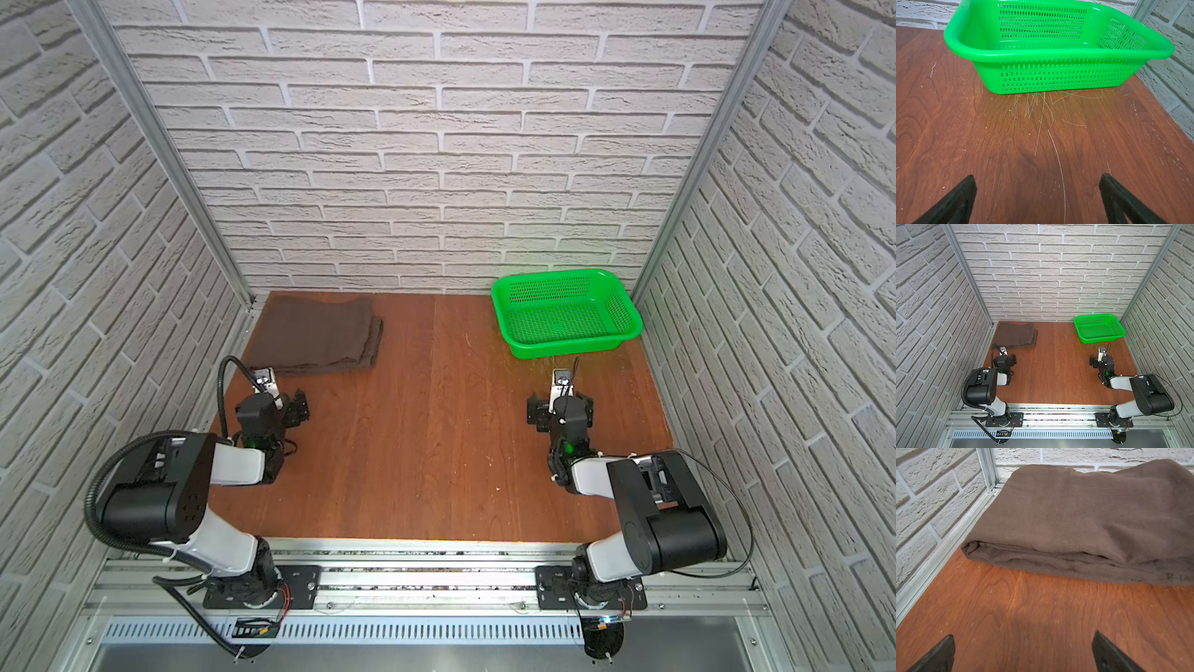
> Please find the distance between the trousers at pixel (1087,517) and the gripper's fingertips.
Distance from the fingertips to the trousers at pixel (1087,517): 0.199 m.
